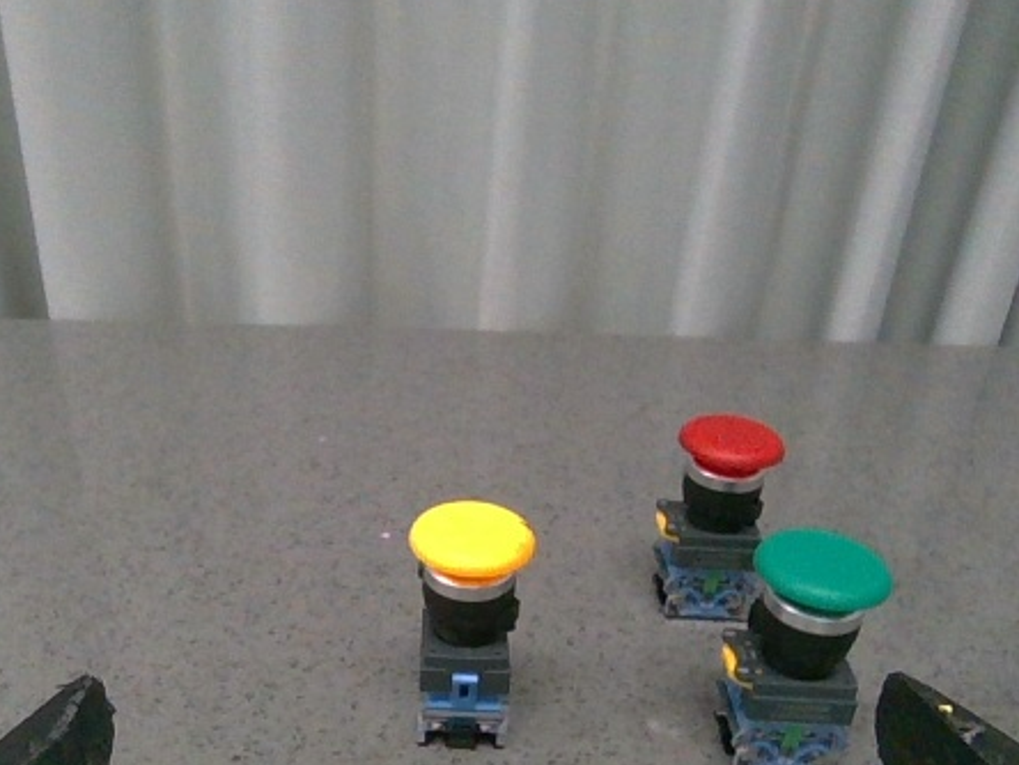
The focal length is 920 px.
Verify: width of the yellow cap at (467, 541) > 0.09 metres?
no
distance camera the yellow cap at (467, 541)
11.1 inches
